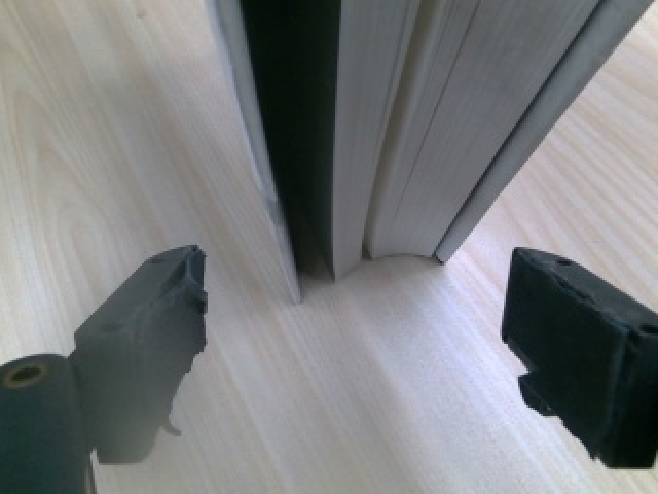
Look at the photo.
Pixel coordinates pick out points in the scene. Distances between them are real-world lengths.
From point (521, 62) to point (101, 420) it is 10cm.
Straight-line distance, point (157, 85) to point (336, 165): 17cm.
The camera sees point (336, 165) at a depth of 11cm.
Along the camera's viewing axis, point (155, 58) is 25cm out.
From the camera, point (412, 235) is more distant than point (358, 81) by 9cm.
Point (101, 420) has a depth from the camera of 7cm.
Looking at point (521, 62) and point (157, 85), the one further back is point (157, 85).
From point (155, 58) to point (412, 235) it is 18cm.
